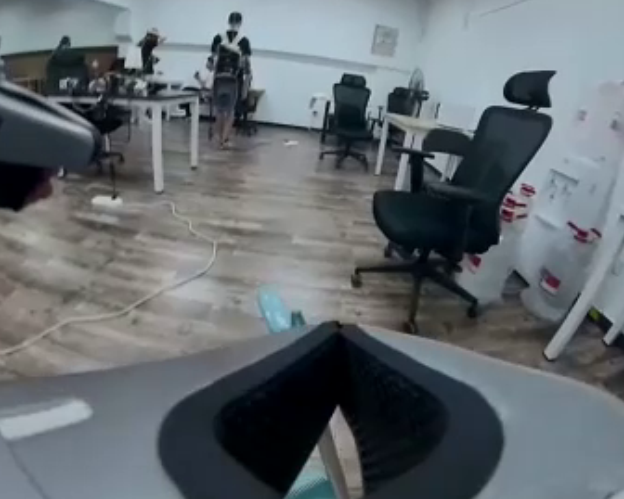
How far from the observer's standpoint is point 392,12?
367.6 cm

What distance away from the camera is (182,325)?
1172mm

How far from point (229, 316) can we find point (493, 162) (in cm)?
140.5

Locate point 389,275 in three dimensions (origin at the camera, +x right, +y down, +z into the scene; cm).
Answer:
(44.1, 15.8, 159.7)

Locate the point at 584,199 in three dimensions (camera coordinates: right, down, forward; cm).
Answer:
(151.8, -20.7, 114.3)

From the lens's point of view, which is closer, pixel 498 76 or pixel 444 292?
pixel 444 292

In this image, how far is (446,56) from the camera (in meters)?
3.048

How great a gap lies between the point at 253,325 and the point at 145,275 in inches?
25.64

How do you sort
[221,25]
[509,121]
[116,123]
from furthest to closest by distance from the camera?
[221,25] → [116,123] → [509,121]

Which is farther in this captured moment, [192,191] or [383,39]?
[383,39]

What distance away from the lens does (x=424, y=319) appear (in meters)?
1.310

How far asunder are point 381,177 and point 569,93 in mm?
2161

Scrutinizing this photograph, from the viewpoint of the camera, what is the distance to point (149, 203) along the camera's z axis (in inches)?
79.65

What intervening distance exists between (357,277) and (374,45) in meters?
4.659

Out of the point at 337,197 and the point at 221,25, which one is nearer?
the point at 337,197

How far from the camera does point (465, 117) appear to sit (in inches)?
89.09

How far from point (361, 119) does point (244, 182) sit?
1.814 metres

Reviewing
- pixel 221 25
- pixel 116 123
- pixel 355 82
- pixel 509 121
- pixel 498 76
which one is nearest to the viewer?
pixel 509 121

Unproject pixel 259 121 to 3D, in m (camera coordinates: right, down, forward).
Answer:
(-1.075, -2.456, 5.033)

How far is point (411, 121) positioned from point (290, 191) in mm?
1424

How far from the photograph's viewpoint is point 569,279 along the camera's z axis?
1.161 meters

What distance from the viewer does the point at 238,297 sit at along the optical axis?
1363mm

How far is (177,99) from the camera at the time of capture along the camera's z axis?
1.973 metres
